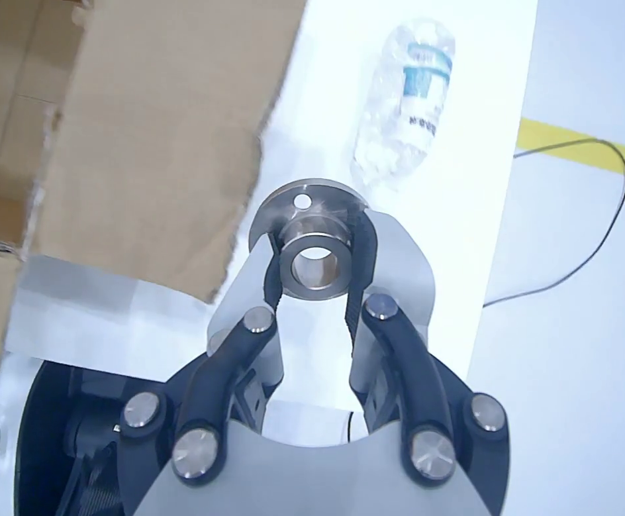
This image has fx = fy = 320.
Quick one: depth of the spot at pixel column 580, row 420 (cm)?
The camera is 100.6 cm from the spot at pixel column 580, row 420.
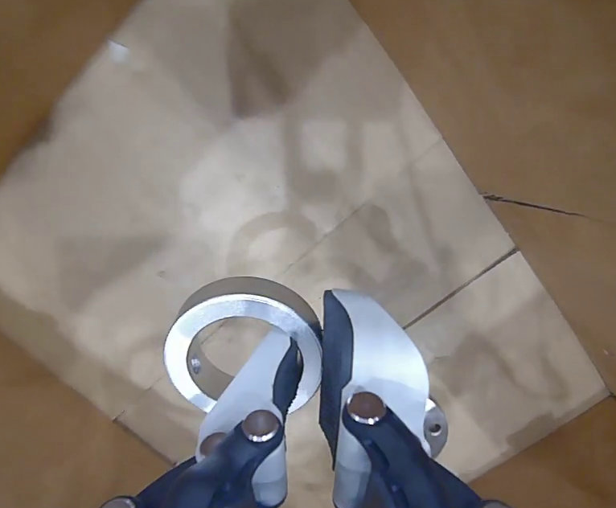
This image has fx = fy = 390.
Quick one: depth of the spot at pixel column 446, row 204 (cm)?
The camera is 18.1 cm from the spot at pixel column 446, row 204.
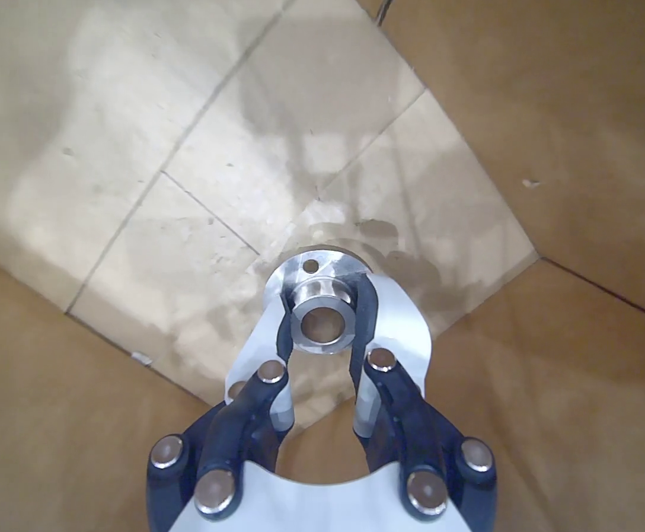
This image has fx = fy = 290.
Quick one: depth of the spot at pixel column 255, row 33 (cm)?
The camera is 12.6 cm from the spot at pixel column 255, row 33.
